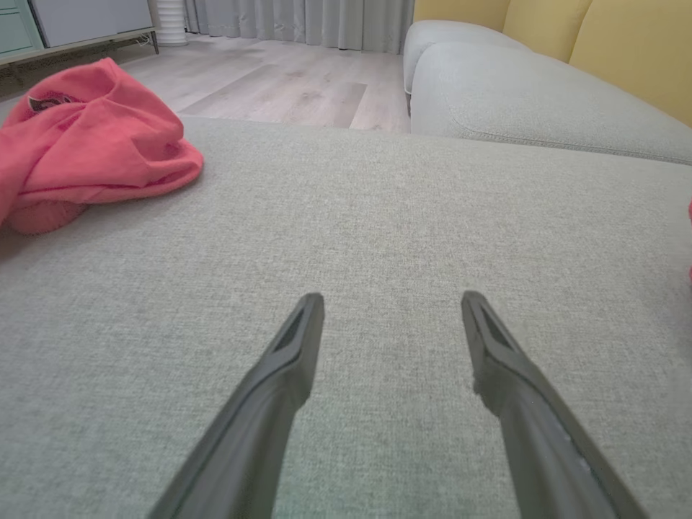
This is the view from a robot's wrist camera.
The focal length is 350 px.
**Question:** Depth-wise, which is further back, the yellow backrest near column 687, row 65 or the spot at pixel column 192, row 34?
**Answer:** In terms of distance to the camera, between the yellow backrest near column 687, row 65 and the spot at pixel column 192, row 34 the larger belongs to the spot at pixel column 192, row 34.

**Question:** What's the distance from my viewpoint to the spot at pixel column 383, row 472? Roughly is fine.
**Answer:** Measured from the camera, the spot at pixel column 383, row 472 is 12cm away.

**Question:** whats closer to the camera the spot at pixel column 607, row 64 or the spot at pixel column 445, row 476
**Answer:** Out of the spot at pixel column 607, row 64 and the spot at pixel column 445, row 476, closest to the camera is the spot at pixel column 445, row 476.

